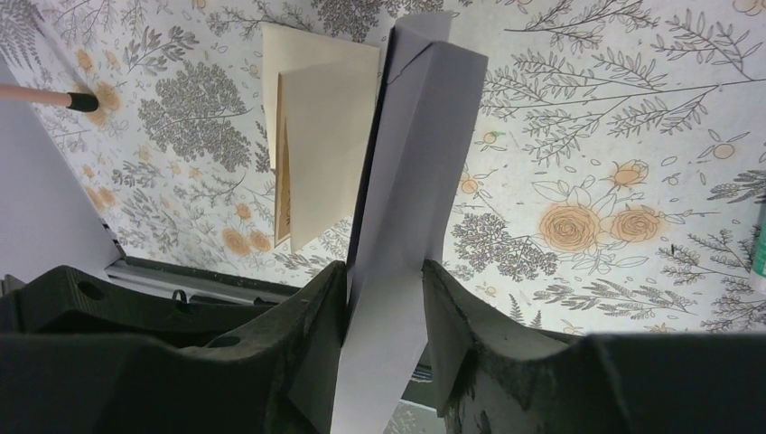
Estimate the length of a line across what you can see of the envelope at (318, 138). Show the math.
Real size ≈ 14.7 cm
Endpoints: (317, 236), (321, 36)
Size in pixels = √((321 - 317)² + (236 - 36)²) = 200 px
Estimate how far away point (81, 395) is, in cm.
3.1
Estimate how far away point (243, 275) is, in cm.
49.4
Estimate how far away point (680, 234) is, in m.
0.254
